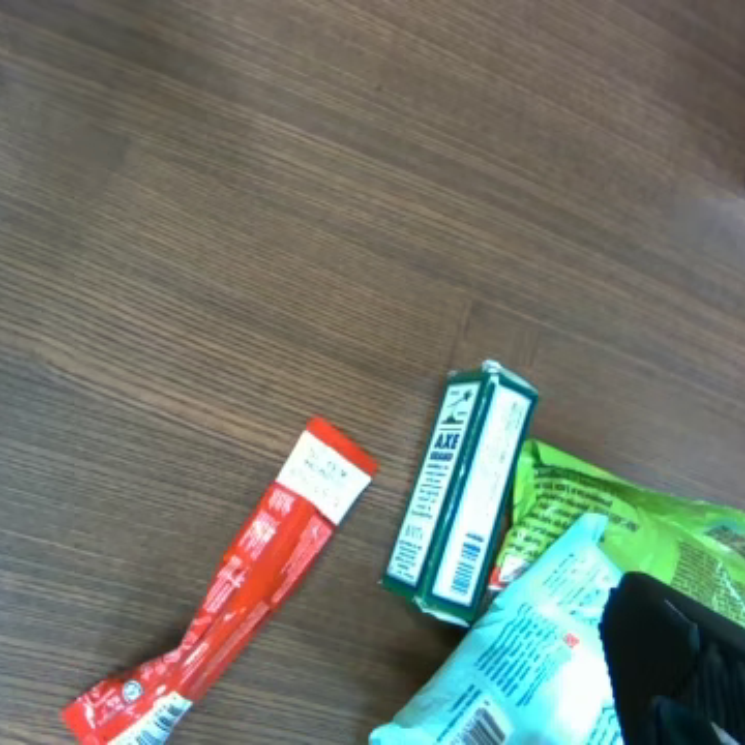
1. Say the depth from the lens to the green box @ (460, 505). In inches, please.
9.9 in
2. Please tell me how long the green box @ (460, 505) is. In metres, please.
0.097 m
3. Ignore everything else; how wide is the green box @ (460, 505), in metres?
0.038 m
